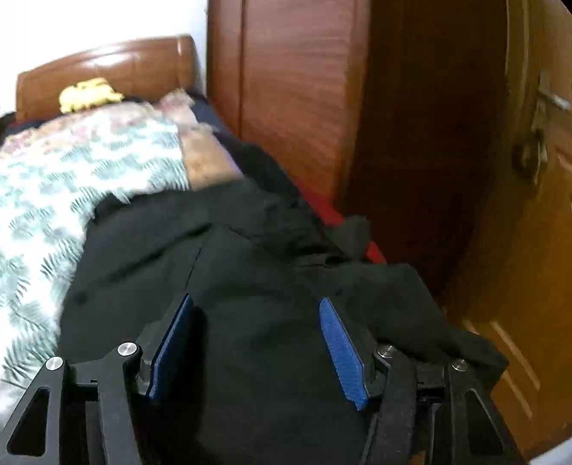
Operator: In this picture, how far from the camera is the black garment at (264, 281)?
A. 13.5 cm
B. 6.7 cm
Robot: A
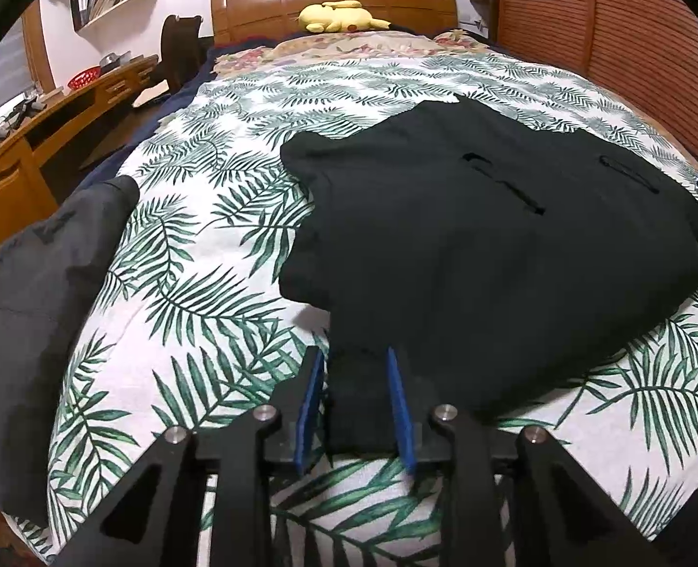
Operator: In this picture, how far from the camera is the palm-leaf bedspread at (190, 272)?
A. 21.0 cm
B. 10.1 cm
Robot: A
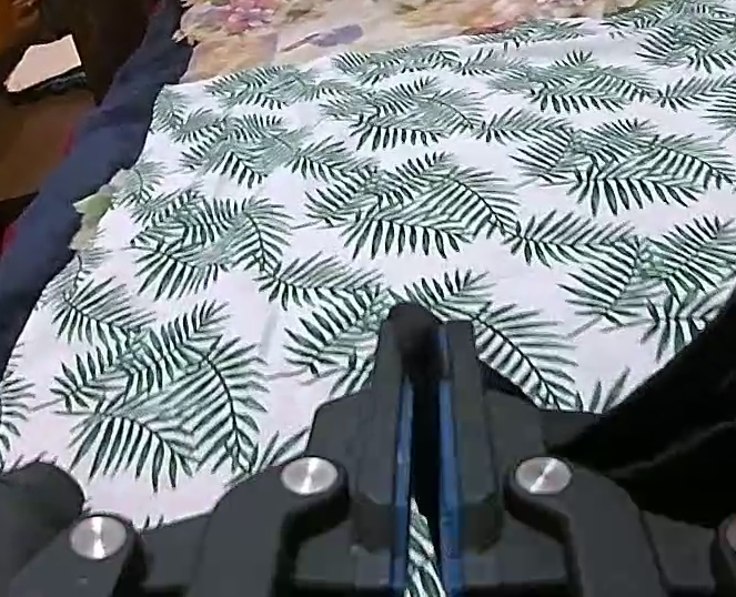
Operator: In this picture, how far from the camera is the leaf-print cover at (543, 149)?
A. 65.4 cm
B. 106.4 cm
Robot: A
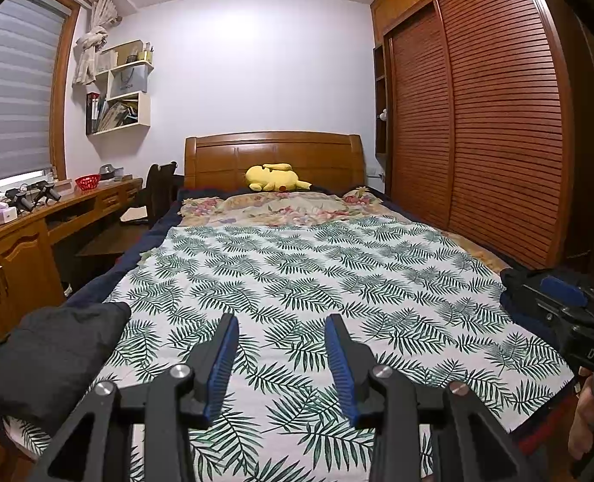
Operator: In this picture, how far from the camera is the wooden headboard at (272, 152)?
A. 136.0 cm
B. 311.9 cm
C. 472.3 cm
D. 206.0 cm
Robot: D
